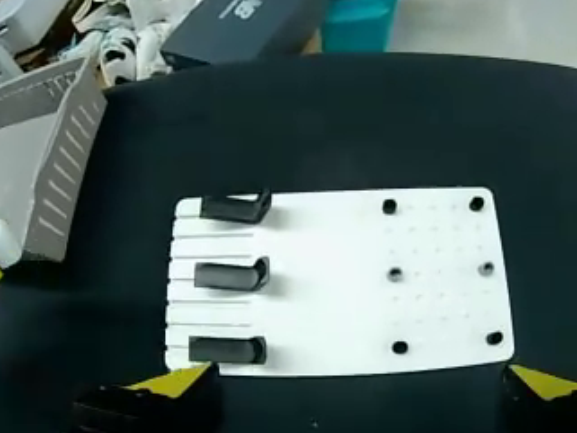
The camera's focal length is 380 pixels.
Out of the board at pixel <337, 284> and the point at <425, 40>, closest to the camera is the board at pixel <337, 284>.
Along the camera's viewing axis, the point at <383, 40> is 117.3 cm out.
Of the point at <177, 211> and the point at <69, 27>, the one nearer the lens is the point at <177, 211>.
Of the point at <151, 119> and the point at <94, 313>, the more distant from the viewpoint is the point at <151, 119>.
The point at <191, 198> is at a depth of 37.1 cm.
